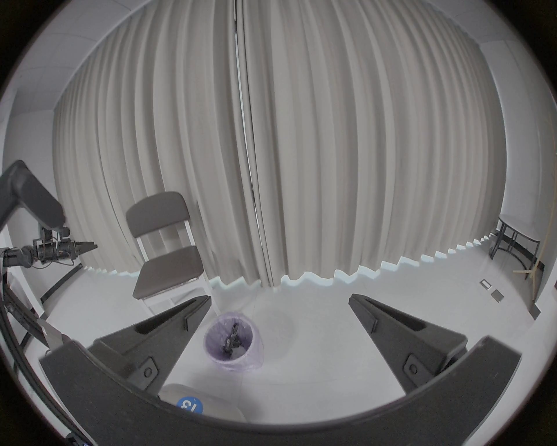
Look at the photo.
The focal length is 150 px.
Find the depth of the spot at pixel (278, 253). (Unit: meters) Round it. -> It's roughly 1.01m from the lens.
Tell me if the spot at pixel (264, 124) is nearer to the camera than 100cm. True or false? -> True
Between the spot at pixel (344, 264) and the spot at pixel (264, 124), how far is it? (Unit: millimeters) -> It's about 1063mm.
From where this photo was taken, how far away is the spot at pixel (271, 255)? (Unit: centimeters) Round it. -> Looks like 97cm.
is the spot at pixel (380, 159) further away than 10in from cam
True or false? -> True
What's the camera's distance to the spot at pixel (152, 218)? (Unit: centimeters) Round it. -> The spot at pixel (152, 218) sits about 75cm away.
